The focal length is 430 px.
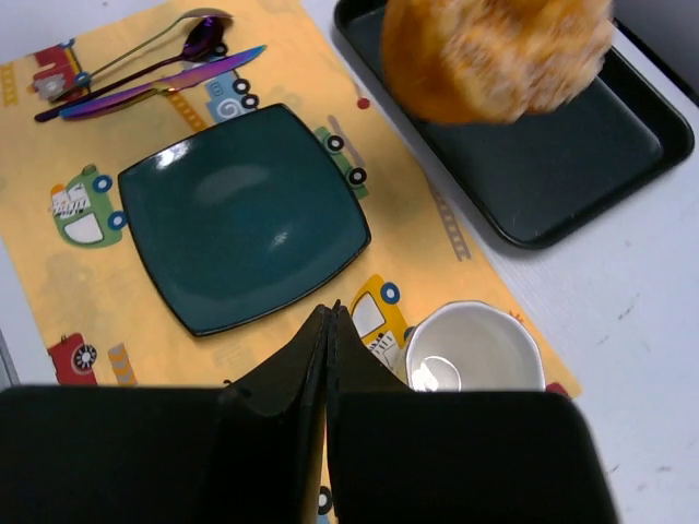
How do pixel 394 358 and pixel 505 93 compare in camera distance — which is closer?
pixel 505 93

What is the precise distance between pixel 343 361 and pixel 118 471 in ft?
0.22

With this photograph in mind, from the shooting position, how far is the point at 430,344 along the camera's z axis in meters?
0.32

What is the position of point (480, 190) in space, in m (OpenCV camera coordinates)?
(0.125, -0.075, 0.410)

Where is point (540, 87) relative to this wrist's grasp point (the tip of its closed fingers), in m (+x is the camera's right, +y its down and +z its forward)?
(0.113, -0.118, 0.089)

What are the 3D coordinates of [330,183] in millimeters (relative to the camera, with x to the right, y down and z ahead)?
(-17, -76, 384)

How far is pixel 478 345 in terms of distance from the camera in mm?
300

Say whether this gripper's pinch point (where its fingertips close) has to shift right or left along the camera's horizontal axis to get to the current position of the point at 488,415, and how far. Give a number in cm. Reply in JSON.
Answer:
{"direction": "right", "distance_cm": 1.7}

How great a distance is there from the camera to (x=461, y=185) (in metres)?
0.40

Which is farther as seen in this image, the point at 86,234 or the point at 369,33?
the point at 369,33

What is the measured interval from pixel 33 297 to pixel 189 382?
6.19 inches

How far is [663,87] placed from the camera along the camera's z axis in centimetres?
45.7

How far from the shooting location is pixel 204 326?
0.34 meters

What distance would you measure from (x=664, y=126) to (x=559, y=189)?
0.13 m

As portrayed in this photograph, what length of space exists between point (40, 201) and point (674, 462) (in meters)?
0.59

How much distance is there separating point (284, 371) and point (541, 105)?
232 mm

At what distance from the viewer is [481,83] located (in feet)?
0.75

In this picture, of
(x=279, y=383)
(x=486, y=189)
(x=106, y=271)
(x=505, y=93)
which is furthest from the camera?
(x=486, y=189)

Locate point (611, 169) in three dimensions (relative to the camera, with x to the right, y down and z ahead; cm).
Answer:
(26.1, -9.9, 42.3)

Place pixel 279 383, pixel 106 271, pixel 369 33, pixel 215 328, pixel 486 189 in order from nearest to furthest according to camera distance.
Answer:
pixel 279 383 → pixel 215 328 → pixel 106 271 → pixel 486 189 → pixel 369 33

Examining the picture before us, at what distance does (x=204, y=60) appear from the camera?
44.7 centimetres

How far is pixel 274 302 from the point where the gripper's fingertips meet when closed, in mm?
208

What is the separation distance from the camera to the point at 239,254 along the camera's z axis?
0.36 m

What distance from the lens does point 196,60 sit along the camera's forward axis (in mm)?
447

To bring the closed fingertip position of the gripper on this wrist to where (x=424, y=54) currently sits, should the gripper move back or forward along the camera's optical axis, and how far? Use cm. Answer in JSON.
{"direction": "forward", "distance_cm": 8.8}

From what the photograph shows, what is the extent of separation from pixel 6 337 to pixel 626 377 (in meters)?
0.52

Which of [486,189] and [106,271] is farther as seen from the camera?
[486,189]
